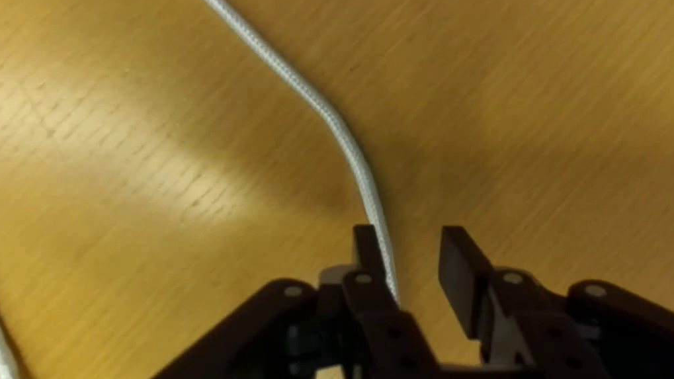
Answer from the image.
Prompt: Range to the point at 155,352?
Response: The depth is 19.5 cm.

Prompt: Could you check which is nearer to the camera, the point at 250,44 or the point at 575,223?
Response: The point at 250,44, by the look of it.

Prompt: How far is the worktop @ 559,83 away from the point at 575,223?
Response: Close to 6.2 cm.

